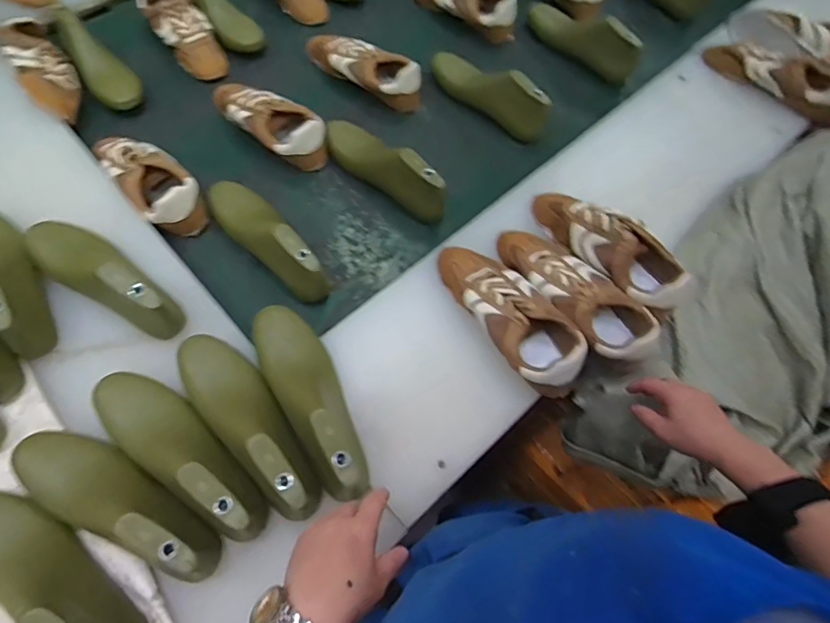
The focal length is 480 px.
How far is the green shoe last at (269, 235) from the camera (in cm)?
69.9
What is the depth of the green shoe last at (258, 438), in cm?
54.8
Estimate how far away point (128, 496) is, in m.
0.47
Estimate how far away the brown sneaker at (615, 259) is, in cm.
68.4
